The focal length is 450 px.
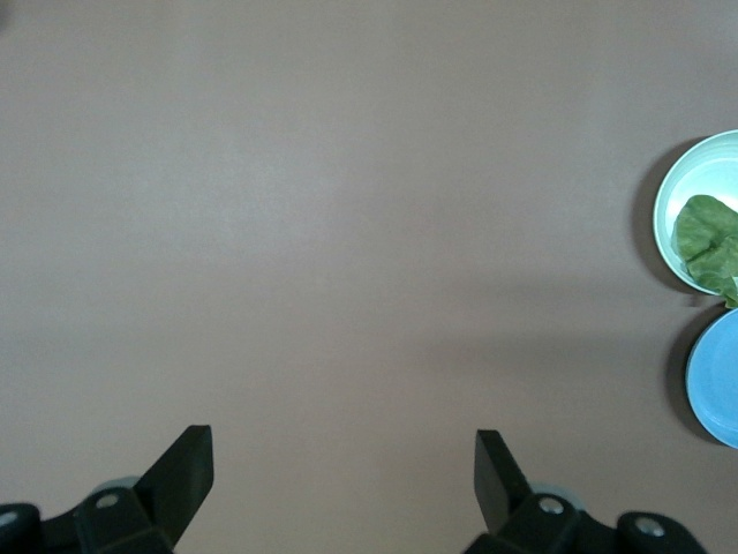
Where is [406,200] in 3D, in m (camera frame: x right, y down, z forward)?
(0.043, -0.104, 0.568)

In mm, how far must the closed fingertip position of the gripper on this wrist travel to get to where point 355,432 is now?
458

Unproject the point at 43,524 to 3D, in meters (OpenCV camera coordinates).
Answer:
(-0.076, 0.056, 0.103)

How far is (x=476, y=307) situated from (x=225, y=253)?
0.334m

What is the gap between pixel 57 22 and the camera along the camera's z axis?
0.559 m

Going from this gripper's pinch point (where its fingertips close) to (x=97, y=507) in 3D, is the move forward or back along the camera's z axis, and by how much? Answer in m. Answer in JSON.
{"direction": "back", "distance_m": 0.063}

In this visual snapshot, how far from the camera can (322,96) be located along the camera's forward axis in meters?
0.558

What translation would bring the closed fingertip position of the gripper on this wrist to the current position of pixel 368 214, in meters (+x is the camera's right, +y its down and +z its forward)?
(0.005, -0.149, 0.407)

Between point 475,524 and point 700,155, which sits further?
point 475,524

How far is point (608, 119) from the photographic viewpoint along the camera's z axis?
0.550m

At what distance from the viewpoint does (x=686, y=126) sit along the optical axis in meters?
0.548

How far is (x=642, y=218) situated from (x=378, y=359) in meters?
0.381

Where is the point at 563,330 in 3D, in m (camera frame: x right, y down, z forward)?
(0.248, 0.063, 0.578)

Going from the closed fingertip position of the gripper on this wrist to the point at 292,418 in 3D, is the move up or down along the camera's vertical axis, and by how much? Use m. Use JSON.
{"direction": "down", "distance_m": 0.121}

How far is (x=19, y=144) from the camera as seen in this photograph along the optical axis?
575 millimetres

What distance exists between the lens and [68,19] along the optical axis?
1.830 feet

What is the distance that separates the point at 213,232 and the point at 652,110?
1.877 feet

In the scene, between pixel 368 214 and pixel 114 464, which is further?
pixel 114 464

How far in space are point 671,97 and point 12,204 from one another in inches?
33.58

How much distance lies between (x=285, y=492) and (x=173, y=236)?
0.377m

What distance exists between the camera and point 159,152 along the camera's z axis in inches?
22.48

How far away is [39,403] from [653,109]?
0.892 meters

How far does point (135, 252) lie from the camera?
0.585 m

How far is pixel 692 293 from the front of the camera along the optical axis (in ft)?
1.866

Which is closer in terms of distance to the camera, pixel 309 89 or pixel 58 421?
pixel 309 89
